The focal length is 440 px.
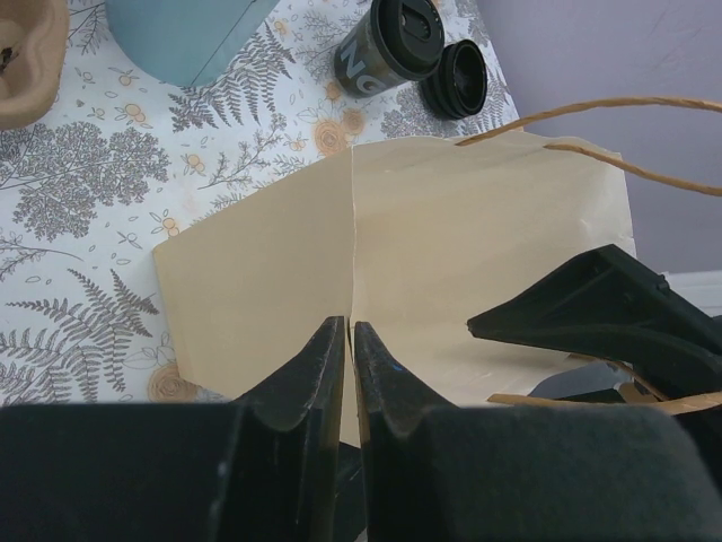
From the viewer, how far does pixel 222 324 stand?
26.4 cm

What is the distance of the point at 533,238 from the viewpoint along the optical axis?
0.29 metres

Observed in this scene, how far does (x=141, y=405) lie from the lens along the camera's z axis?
0.03 metres

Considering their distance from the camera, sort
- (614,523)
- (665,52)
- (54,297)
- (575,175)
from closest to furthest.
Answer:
(614,523)
(575,175)
(54,297)
(665,52)

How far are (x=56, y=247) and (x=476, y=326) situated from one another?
11.74 inches

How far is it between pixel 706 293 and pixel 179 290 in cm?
49.2

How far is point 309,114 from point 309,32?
9.2 cm

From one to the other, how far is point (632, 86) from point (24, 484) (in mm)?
768

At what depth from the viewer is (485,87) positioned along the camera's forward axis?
58.1cm

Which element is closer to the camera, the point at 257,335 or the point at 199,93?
the point at 257,335

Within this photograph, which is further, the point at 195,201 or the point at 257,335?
the point at 195,201

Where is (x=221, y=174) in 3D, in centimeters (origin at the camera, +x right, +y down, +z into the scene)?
(-11.8, -9.1, 40.0)

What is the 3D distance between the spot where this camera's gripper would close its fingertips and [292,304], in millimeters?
47

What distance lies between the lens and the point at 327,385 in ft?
0.29

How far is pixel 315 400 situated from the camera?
0.08 m

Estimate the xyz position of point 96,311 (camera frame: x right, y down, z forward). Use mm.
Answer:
(-193, 27, 332)

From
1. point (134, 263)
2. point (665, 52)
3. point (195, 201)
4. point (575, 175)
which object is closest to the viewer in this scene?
point (575, 175)

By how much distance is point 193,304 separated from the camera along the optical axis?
11.76 inches

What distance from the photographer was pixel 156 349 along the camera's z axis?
35.5cm

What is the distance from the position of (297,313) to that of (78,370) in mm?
230

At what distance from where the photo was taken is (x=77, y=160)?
1.090 ft

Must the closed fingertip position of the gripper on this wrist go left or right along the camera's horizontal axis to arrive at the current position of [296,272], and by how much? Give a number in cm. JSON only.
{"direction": "left", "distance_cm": 2.2}

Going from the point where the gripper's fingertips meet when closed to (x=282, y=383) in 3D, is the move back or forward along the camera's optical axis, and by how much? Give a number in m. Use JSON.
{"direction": "back", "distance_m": 0.061}

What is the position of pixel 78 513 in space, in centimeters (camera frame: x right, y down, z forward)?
(-1.8, 1.6, 2.9)

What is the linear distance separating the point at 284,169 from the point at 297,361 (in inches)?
14.31

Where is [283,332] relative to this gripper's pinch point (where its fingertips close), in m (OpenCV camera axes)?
(-0.030, 0.008, 0.053)

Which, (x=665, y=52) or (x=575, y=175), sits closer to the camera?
(x=575, y=175)
